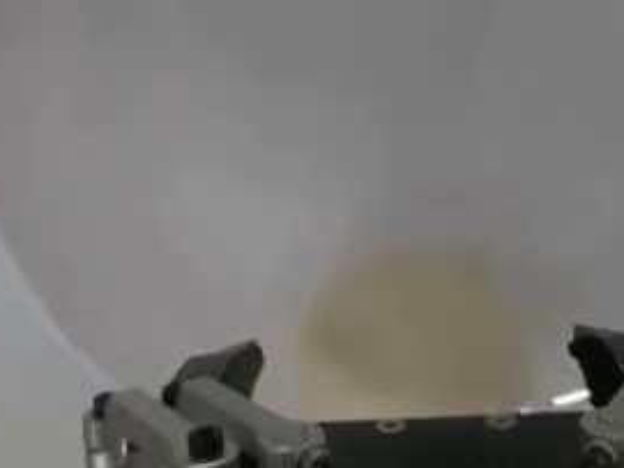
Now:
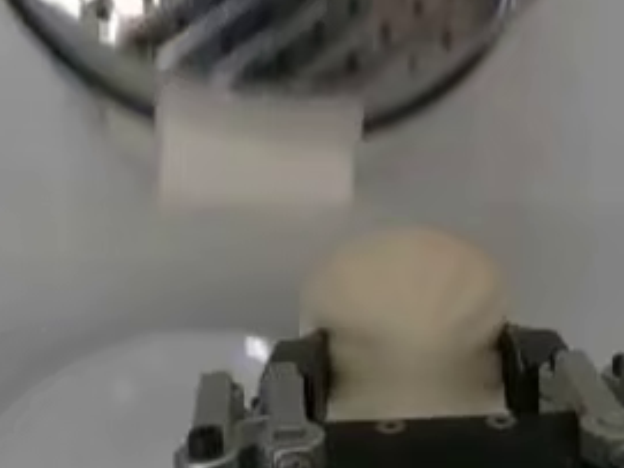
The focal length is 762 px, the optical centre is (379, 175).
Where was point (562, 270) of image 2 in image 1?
out of view
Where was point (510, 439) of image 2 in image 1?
on the gripper
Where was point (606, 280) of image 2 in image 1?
out of view
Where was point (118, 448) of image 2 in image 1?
out of view
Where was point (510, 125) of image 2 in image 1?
out of view
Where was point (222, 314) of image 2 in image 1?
out of view
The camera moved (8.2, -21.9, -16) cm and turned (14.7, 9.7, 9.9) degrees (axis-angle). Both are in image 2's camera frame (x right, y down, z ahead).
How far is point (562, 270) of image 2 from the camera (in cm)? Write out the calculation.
Match in image 1: out of view, so can't triangulate
Estimated depth ≈ 55.7 cm
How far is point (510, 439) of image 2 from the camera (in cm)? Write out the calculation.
Match in image 1: it moves with the camera, so can't triangulate
Estimated depth ≈ 15.6 cm
